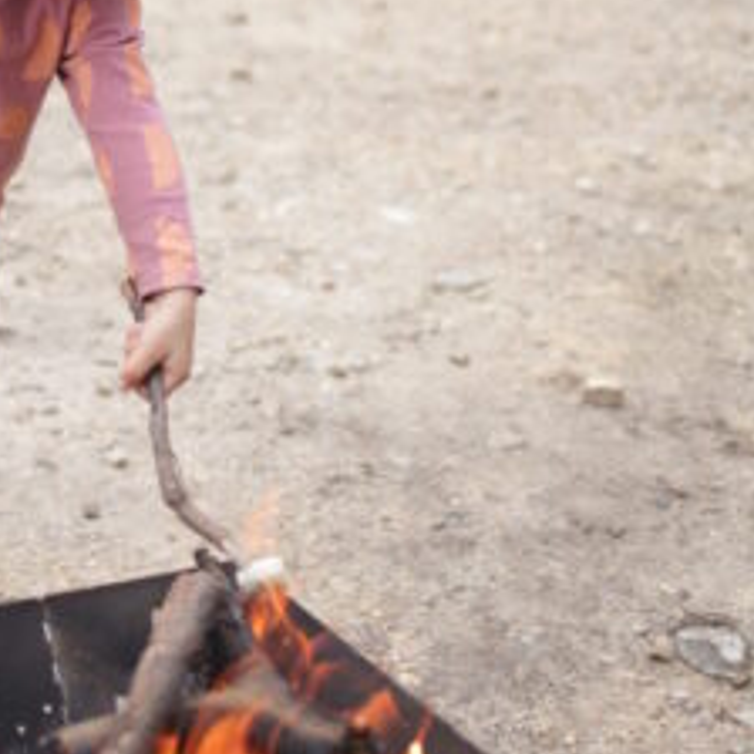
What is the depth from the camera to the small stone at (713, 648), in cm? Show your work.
Edges: (674, 653), (753, 653)
Physical size parallel to the image plane ≈ 12.7 cm
Apparent size = 753 - 674 = 79 px
Focal length ≈ 1910 px
Depth = focal length * physical size / apparent size = 1910 * 12.7 / 79 = 307.1 cm
